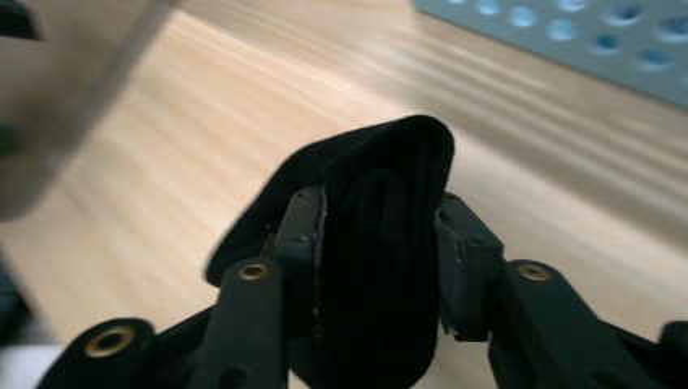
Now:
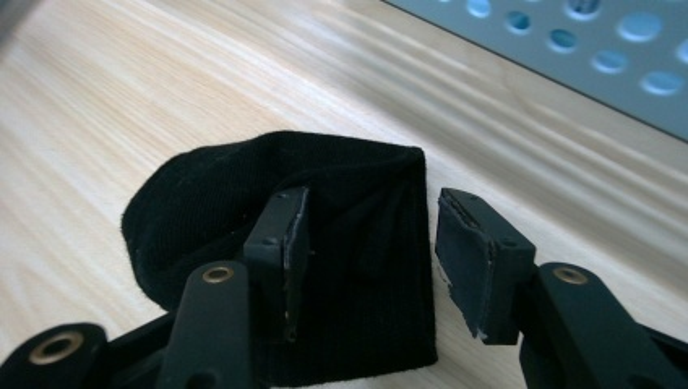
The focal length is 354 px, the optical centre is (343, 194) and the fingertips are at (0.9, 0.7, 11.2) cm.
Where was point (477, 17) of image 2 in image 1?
[560, 39]
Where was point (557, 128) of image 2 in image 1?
[648, 142]
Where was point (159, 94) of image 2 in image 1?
[255, 122]
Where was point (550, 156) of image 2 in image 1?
[638, 170]
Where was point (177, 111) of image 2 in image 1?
[272, 136]
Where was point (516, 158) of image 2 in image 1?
[601, 172]
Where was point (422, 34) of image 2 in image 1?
[501, 56]
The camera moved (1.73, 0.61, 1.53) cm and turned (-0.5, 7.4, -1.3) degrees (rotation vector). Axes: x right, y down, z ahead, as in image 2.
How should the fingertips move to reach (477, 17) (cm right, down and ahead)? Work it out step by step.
Same point in image 1: (560, 39)
Lens distortion: small
Corrected for the turn = (560, 39) rotated by (0.5, -7.4, 1.3) degrees = (505, 50)
Disparity in y = 50 - 17 = 33 px
Pixels from centre = 50 - 194 = -144 px
Depth = (focal length * move down - pixels from centre * move ahead) / disparity = (354 * 0.61 - (-144) * 1.53) / 33 = (215.94 - (-220.32)) / 33 = 436.26 / 33 = 13.2 cm
Right of the camera = (x - centre x) * depth / focal length = (477 - 343) * 13.2 / 354 = 5.0 cm
Down from the camera = (y - centre y) * depth / focal length = (17 - 194) * 13.2 / 354 = -6.6 cm
Offset = (right, down, depth) - fingertips = (5.0, -6.6, 13.2) - (0.9, 0.7, 11.2) = (4.1, -7.3, 2.0) cm
Would the fingertips close on that exact spot? no
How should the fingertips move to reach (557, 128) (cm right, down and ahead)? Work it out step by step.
Same point in image 1: (648, 142)
Lens distortion: small
Corrected for the turn = (648, 142) rotated by (0.5, -7.4, 1.3) degrees = (577, 150)
Disparity in y = 150 - 128 = 22 px
Pixels from centre = 150 - 194 = -44 px
Depth = (focal length * move down - pixels from centre * move ahead) / disparity = (354 * 0.61 - (-44) * 1.53) / 22 = (215.94 - (-67.32)) / 22 = 283.26 / 22 = 12.9 cm
Right of the camera = (x - centre x) * depth / focal length = (557 - 343) * 12.9 / 354 = 7.8 cm
Down from the camera = (y - centre y) * depth / focal length = (128 - 194) * 12.9 / 354 = -2.4 cm
Offset = (right, down, depth) - fingertips = (7.8, -2.4, 12.9) - (0.9, 0.7, 11.2) = (6.9, -3.1, 1.7) cm
Would the fingertips close on that exact spot? no
